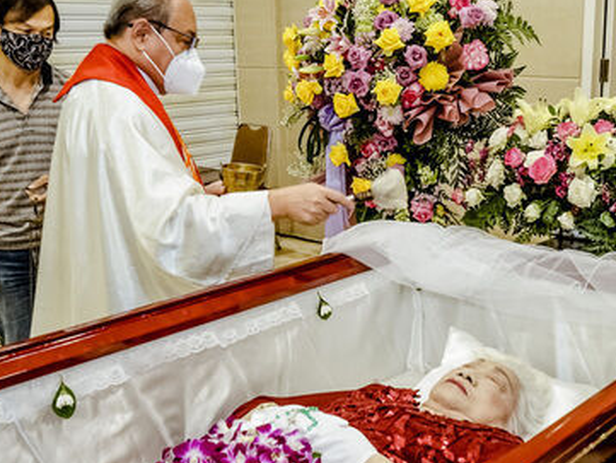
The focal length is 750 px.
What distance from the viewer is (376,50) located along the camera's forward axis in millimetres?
2077

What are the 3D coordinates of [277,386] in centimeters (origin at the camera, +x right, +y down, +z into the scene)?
(-8, 42, 201)

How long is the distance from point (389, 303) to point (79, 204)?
95cm

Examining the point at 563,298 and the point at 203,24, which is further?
the point at 203,24

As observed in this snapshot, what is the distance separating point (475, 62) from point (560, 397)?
935mm

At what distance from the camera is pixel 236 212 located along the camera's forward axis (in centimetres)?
195

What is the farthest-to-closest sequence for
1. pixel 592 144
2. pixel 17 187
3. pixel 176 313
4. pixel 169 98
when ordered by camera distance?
pixel 169 98
pixel 17 187
pixel 592 144
pixel 176 313

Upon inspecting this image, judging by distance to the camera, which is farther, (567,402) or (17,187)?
(17,187)

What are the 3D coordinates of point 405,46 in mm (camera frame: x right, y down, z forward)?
(268, -502, 2042)

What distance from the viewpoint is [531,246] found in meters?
2.13

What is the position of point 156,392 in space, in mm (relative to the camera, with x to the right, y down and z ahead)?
(-346, 371, 1760)

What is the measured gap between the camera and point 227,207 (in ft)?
6.41

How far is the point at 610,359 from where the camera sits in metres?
2.05

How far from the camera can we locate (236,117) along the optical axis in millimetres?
6384

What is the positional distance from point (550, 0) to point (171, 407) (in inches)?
141

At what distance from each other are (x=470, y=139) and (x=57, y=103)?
1.27 metres

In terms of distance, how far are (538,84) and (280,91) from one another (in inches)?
87.1

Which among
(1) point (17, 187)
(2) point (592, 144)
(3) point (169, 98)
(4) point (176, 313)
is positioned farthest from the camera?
(3) point (169, 98)

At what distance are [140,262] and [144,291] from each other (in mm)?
86

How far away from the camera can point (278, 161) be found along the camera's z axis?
620 centimetres

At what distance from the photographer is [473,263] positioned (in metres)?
2.05

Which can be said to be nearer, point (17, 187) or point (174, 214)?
point (174, 214)

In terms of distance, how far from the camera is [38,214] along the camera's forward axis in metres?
2.64
